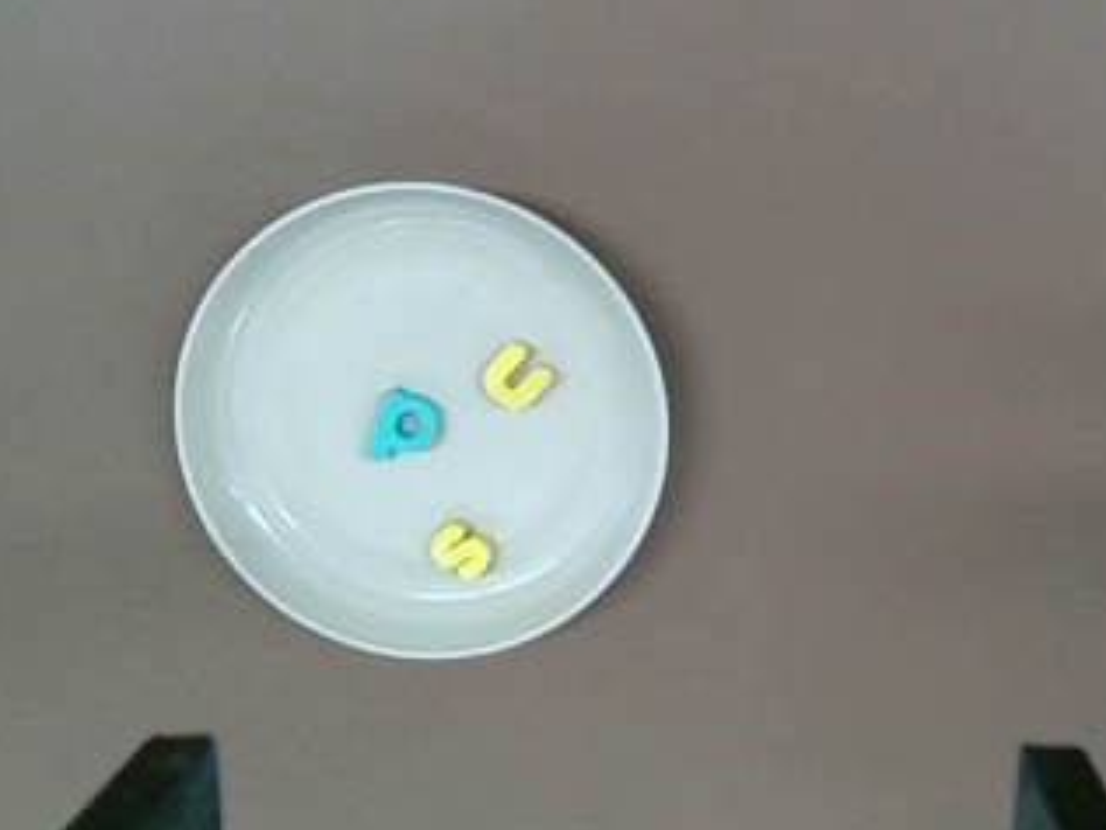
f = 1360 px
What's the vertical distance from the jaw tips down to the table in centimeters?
39.4 centimetres.
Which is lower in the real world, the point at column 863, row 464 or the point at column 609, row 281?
The point at column 863, row 464.
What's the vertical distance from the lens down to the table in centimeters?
54.4 centimetres.
